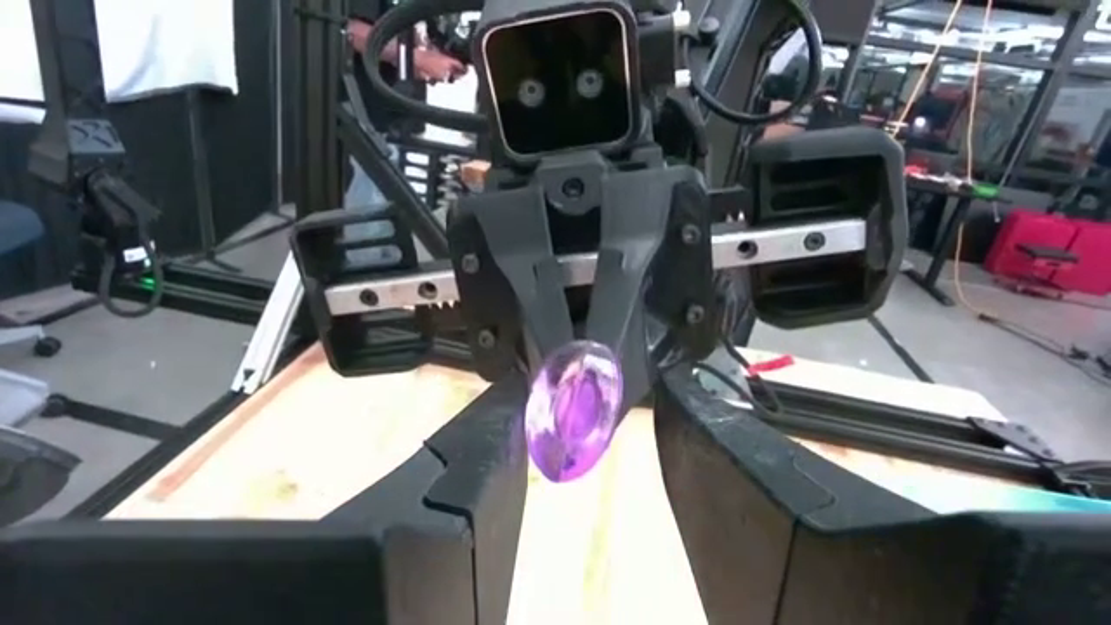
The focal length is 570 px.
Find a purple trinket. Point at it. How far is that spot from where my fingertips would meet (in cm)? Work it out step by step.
Where the fingertips would meet: at (607, 404), depth ≈ 10.9 cm
Purple trinket: at (573, 408), depth ≈ 9.8 cm
Ahead = object depth - fingertip depth = 9.8 - 10.9 = -1.1 cm
Right of the fingertips ≈ -0.7 cm
Down from the fingertips ≈ -0.1 cm
Straight-line distance = √(ahead² + right² + down²) = √((-1.1)² + (-0.7)² + (-0.1)²) = 1.3 cm
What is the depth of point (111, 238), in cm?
59.1
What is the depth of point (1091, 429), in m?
2.425
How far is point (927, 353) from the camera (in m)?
2.979
